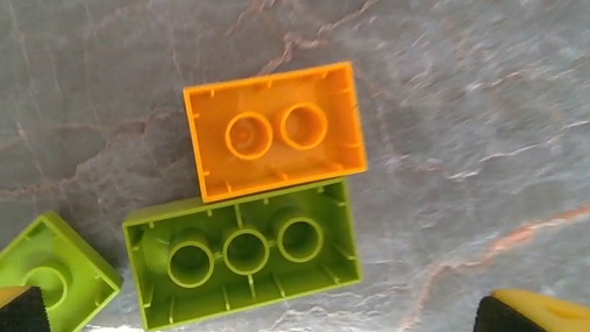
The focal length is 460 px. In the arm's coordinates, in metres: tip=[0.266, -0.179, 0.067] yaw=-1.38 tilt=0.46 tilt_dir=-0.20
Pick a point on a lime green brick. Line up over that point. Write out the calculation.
Lime green brick: at (242, 254)
Where the gripper would land: (237, 260)
Offset right in the image: about 0.002 m
Offset up in the image: about 0.001 m
Image right, in the arm's axes = (cos(yaw), sin(yaw)) = (cos(-1.38), sin(-1.38)) = (0.190, -0.982)
Image up, in the arm's axes = (-sin(yaw), cos(yaw)) = (0.982, 0.190)
Move = offset right * image right + offset up * image up = 0.002 * (0.190, -0.982) + 0.001 * (0.982, 0.190) = (0.001, -0.002) m
New position = tip + move = (0.266, -0.179) + (0.001, -0.002) = (0.267, -0.181) m
Length of the move = sqrt(0.001^2 + (-0.002)^2) = 0.002 m
Lined up before the move (within 0.02 m)? 0.002 < 0.02, so yes
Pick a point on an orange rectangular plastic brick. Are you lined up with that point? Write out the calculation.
Orange rectangular plastic brick: at (275, 131)
Where the gripper would land: (237, 260)
Offset right in the image: about 0.012 m
Offset up in the image: about 0.036 m
Image right, in the arm's axes = (cos(yaw), sin(yaw)) = (cos(-1.38), sin(-1.38)) = (0.190, -0.982)
Image up, in the arm's axes = (-sin(yaw), cos(yaw)) = (0.982, 0.190)
Move = offset right * image right + offset up * image up = 0.012 * (0.190, -0.982) + 0.036 * (0.982, 0.190) = (0.038, -0.005) m
New position = tip + move = (0.266, -0.179) + (0.038, -0.005) = (0.304, -0.184) m
Length of the move = sqrt(0.038^2 + (-0.005)^2) = 0.038 m
Lined up (within 0.02 m)? 0.038 >= 0.02, so no
